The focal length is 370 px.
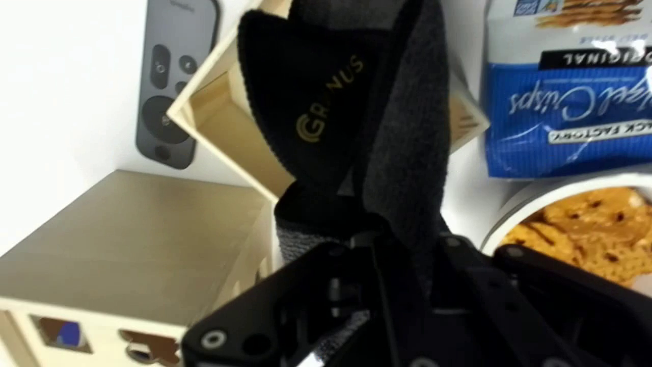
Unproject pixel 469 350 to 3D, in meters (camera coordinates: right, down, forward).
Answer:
(0.031, 0.037, 0.082)

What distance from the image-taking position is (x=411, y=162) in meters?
0.122

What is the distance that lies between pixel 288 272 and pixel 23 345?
22.5 centimetres

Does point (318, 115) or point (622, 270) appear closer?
point (318, 115)

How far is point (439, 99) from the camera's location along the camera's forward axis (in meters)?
0.118

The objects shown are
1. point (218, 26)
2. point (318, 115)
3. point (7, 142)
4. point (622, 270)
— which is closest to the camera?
point (318, 115)

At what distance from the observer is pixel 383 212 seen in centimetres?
12.9

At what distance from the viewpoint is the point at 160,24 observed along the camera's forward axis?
252 mm

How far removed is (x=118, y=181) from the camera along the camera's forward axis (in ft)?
1.024

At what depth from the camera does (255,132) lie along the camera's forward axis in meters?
0.275

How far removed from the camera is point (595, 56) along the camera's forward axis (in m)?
0.208

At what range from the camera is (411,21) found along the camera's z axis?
0.373ft

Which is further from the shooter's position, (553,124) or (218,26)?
(218,26)

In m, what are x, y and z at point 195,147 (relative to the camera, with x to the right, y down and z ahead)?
(-0.107, -0.030, 0.303)

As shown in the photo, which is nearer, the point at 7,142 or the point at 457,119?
the point at 457,119

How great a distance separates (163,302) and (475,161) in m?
0.230

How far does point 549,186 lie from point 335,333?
171mm

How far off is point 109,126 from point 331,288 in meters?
0.274

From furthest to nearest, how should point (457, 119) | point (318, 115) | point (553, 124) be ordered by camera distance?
point (553, 124) → point (457, 119) → point (318, 115)

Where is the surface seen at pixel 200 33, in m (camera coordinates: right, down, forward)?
(-0.085, -0.102, 0.251)

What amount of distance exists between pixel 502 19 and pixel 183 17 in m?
0.200

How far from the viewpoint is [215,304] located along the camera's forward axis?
8.53 inches

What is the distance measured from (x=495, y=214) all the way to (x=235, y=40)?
0.769 ft
